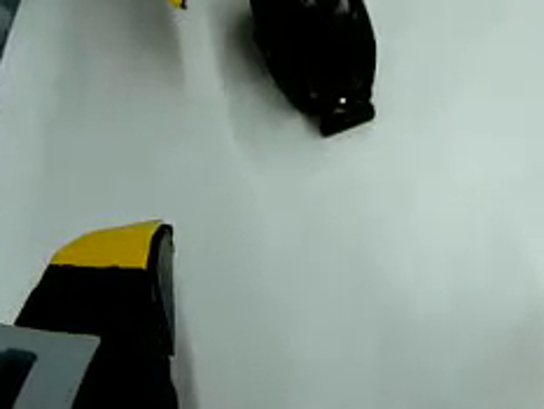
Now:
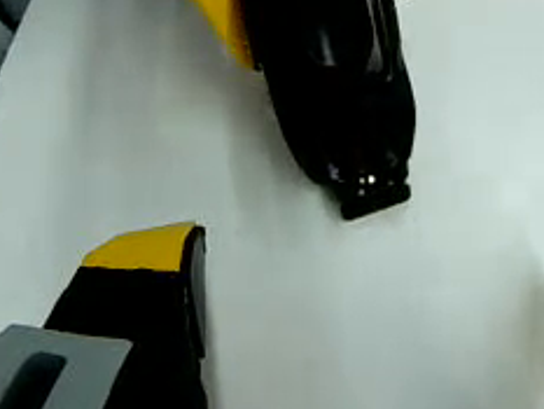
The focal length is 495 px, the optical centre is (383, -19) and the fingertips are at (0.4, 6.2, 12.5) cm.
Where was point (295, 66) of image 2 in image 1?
[281, 6]
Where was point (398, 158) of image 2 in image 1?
[368, 83]
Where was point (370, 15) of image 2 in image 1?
out of view
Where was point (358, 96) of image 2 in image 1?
[331, 32]
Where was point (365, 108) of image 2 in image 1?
[340, 41]
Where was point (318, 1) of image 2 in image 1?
out of view
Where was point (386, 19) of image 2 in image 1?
out of view
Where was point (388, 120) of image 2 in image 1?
[354, 53]
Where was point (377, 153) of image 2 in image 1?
[345, 78]
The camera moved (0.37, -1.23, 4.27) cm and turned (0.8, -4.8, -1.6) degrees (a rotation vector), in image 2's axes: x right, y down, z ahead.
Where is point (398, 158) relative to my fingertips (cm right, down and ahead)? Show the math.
Match in image 1: (368, 83)
Lens distortion: too large to triangulate
Depth by eye ≈ 15.5 cm
Right of the camera ≈ 0.5 cm
Down from the camera ≈ 5.8 cm
Offset = (right, down, depth) − fingertips = (0.5, 5.8, 15.5) − (0.4, 6.2, 12.5) = (0.1, -0.4, 3.0) cm
Is that point where the fingertips would close? no
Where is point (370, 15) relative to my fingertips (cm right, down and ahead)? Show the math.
Match in image 1: out of view, so can't triangulate
Depth by eye ≈ 14.6 cm
Right of the camera = (x − centre x) × depth ÷ focal length = (370 − 383) × 14.6 ÷ 495 = -0.4 cm
Down from the camera = (y − centre y) × depth ÷ focal length = (15 − (-19)) × 14.6 ÷ 495 = 1.0 cm
Offset = (right, down, depth) − fingertips = (-0.4, 1.0, 14.6) − (0.4, 6.2, 12.5) = (-0.8, -5.2, 2.1) cm
Is that point where the fingertips would close? no
